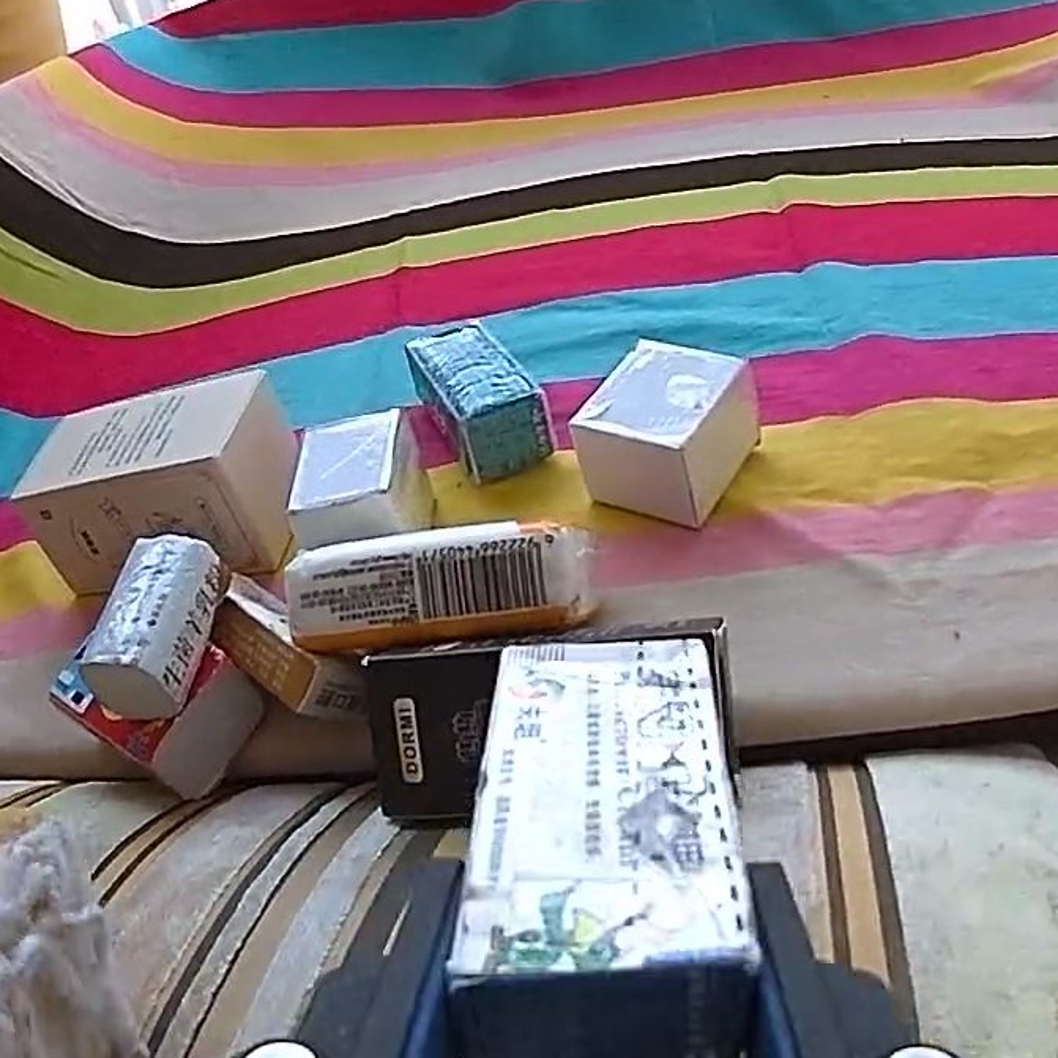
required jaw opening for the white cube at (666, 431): 2.1 inches
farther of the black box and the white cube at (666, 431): the white cube
